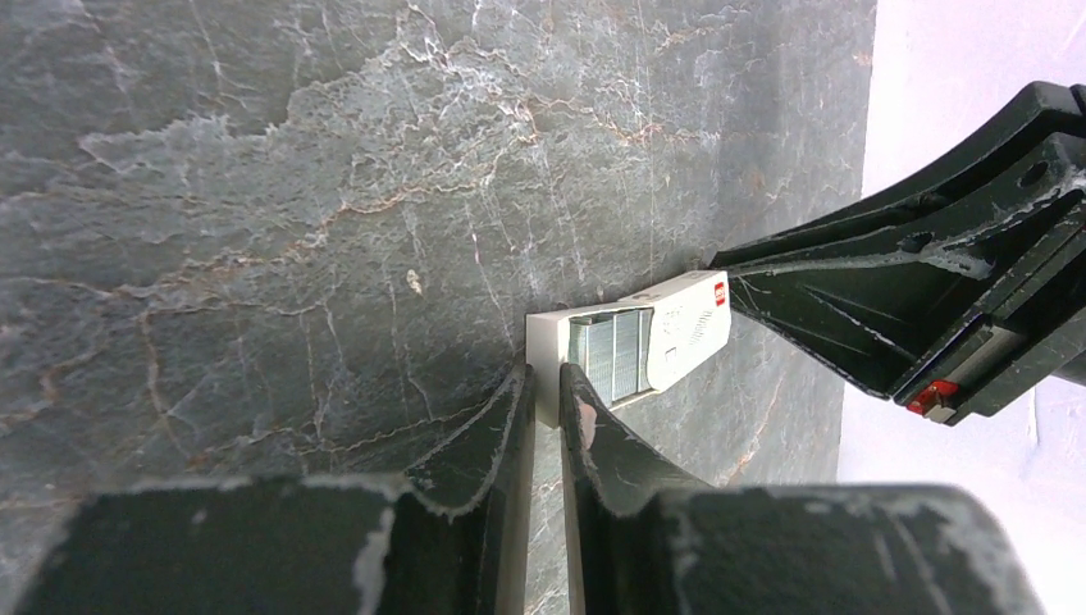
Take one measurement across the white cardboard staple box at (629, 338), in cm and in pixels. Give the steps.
True span ≈ 3.1 cm
Endpoints: (619, 299), (645, 395)
Apparent span = √((645 - 619)² + (395 - 299)²) = 99 px
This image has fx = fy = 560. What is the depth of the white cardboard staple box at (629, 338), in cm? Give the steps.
Distance from the camera = focal length · true span / apparent span = 560 · 3.1 / 99 = 17.5 cm
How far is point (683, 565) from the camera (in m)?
0.03
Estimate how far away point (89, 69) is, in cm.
7.6
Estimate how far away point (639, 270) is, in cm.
19.7
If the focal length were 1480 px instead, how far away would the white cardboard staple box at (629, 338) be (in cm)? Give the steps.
Distance from the camera = focal length · true span / apparent span = 1480 · 3.1 / 99 = 46.3 cm
